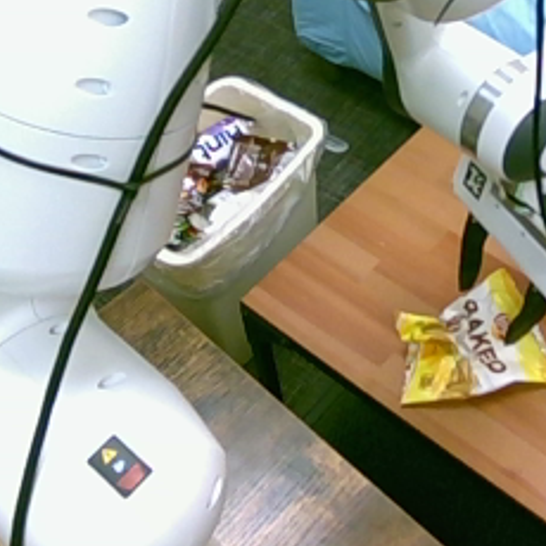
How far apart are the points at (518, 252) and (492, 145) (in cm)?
19.1
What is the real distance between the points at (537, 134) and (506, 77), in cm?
5.4
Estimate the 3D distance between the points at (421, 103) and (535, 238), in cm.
19.0
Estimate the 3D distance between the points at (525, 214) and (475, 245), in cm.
10.2
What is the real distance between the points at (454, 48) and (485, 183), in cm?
20.7
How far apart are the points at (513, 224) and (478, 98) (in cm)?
19.9
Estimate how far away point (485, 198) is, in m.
0.941
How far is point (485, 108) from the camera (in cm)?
74.4
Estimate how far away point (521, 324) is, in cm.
91.8
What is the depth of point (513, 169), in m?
0.748
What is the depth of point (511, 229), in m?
0.907
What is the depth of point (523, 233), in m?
0.891
